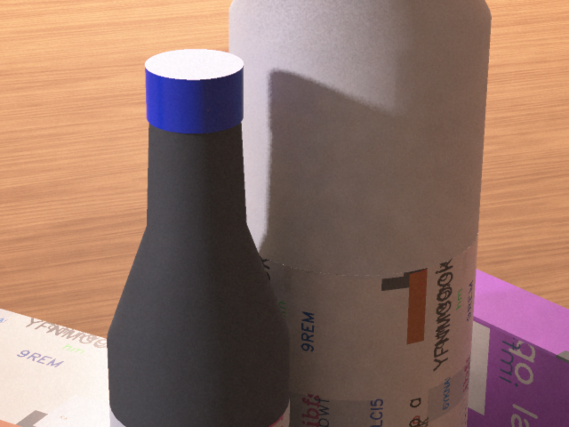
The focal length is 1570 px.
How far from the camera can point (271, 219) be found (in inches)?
20.52

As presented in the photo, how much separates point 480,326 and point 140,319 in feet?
0.599

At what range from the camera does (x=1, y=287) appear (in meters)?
0.858

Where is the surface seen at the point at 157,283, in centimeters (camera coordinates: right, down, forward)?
(-3.9, 2.2, 48.8)

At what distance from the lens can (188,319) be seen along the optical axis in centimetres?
48.5

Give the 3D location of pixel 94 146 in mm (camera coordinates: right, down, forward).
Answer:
(-128, -45, 1058)

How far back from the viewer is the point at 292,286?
52.5 cm

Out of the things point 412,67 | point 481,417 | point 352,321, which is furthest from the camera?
point 481,417

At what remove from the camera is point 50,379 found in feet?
2.408

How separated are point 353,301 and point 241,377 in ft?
0.172

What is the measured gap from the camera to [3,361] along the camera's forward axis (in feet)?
2.459

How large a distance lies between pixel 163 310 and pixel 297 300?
57 millimetres

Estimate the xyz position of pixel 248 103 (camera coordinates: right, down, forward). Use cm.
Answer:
(-1.2, -3.6, 51.5)

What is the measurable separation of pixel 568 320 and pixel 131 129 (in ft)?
1.717

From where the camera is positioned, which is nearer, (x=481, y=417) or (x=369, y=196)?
(x=369, y=196)

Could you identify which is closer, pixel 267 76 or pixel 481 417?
pixel 267 76

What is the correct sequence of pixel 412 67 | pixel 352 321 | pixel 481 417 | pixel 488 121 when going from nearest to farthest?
pixel 412 67, pixel 352 321, pixel 481 417, pixel 488 121

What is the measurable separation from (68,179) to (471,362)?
43.5cm

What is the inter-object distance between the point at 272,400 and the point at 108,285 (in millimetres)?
371

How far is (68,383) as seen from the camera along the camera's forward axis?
730mm

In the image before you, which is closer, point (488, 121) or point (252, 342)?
point (252, 342)

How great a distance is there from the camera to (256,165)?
1.704ft

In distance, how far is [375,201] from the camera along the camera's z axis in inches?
19.96
